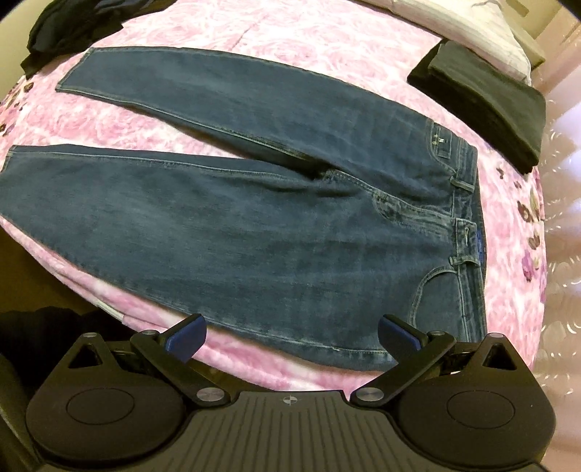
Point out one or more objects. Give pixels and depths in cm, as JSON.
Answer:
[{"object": "waistband", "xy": [465, 232], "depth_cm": 34.3}]

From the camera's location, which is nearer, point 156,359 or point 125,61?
point 156,359

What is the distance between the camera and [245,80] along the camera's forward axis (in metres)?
0.375

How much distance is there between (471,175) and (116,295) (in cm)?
56.4

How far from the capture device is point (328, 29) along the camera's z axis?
0.443 metres

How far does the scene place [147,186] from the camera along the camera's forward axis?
29.7 cm

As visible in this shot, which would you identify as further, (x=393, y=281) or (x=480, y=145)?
(x=480, y=145)

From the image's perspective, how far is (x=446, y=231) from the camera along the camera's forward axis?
0.340 metres

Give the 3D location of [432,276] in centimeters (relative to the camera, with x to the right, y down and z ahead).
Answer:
(17.6, 3.3, 31.5)

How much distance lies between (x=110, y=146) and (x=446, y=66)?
63.2 cm

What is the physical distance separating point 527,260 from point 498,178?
0.163 m

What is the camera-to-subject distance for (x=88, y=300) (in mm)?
276

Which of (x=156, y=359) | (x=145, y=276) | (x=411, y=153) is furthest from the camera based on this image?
(x=411, y=153)

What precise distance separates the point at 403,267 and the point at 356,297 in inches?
2.93

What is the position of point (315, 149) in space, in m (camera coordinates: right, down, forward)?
(0.027, -0.140, 0.354)

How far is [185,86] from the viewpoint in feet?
1.171

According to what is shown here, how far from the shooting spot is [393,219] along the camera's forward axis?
337 millimetres

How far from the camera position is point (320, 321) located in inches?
11.36
